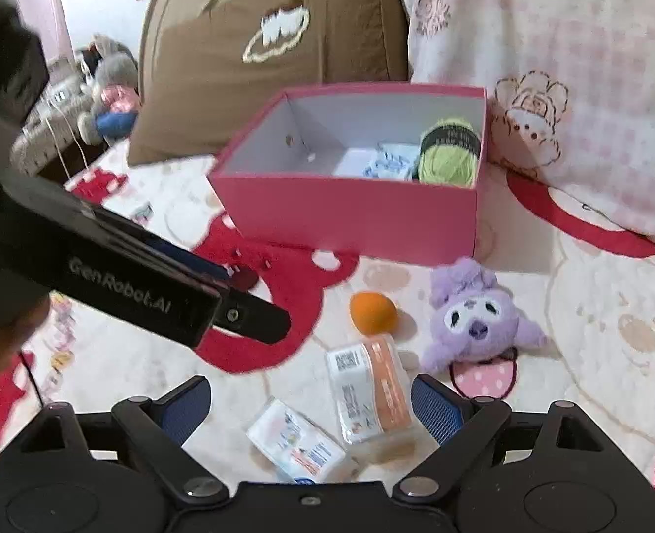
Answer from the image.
How far is the small tissue pack @ (297, 444) located from the brown pillow @ (272, 55)? -> 55 centimetres
How far is the spot at (154, 33) located from the spot at (114, 191)? -> 54 centimetres
How far is the spot at (485, 361) located from the spot at (359, 477)? -> 14 centimetres
How far is the spot at (489, 181) located from the spot at (289, 291)? -> 28 centimetres
The small tissue pack @ (297, 444) is how far from the camera? -> 25 centimetres
